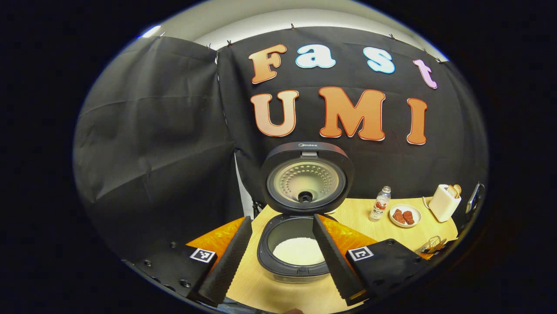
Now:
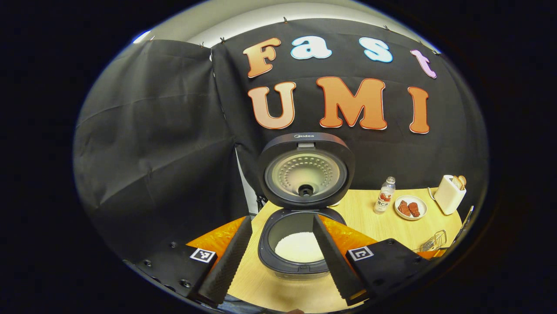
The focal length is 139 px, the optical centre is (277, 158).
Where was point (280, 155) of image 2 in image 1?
[284, 162]
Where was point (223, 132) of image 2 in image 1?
[224, 137]
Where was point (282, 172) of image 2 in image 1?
[284, 179]
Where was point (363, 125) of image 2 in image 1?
[361, 136]
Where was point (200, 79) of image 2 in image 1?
[205, 82]
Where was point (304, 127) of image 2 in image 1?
[304, 136]
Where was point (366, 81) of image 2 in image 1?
[367, 92]
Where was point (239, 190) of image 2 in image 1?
[236, 195]
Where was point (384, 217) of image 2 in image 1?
[379, 224]
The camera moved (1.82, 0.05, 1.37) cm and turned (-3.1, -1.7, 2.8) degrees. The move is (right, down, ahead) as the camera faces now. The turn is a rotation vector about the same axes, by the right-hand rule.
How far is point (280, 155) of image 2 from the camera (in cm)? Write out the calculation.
Match in image 1: (284, 162)
Lens distortion: small
With the camera's turn undone = (284, 162) rotated by (3.1, 1.7, -2.8) degrees = (288, 154)
Shift in x = 288 − 280 = 8 px, too small to triangulate
Estimated depth ≈ 30.4 cm
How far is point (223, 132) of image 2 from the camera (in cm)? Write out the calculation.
Match in image 1: (224, 137)
Lens distortion: small
With the camera's turn undone = (224, 137) rotated by (3.1, 1.7, -2.8) degrees = (227, 132)
Shift in x = 227 − 223 = 4 px, too small to triangulate
Estimated depth ≈ 100.4 cm
